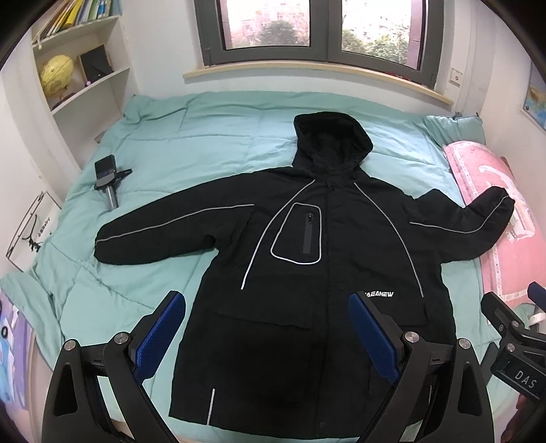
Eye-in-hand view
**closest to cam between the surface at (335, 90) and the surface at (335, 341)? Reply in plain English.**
Pretty sure it's the surface at (335, 341).

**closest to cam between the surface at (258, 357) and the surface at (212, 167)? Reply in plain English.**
Pretty sure it's the surface at (258, 357).

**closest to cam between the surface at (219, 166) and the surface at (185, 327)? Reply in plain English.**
Pretty sure it's the surface at (185, 327).

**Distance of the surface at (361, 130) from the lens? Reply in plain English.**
0.588 m or so.

